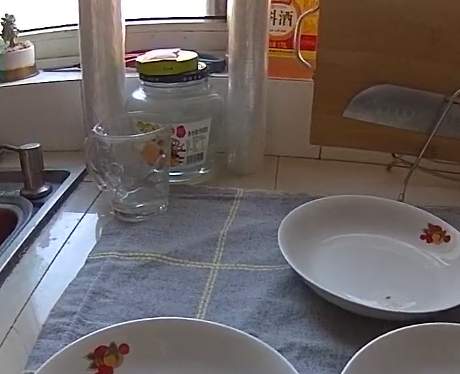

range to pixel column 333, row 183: 61.3 cm
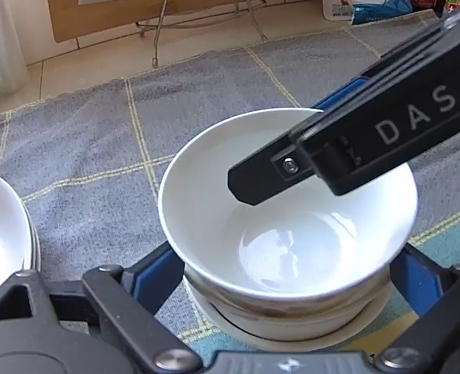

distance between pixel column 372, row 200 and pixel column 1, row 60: 45.2 cm
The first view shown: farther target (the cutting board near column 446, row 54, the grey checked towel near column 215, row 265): the cutting board
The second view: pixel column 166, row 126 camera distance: 35.8 cm
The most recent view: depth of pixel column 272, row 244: 18.5 cm
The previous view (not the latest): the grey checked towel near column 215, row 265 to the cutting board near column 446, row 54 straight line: 37.2 cm
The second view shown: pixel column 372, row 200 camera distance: 17.1 cm
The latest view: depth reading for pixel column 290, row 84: 39.8 cm
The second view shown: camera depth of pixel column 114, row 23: 40.4 cm
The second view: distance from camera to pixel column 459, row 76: 7.1 cm
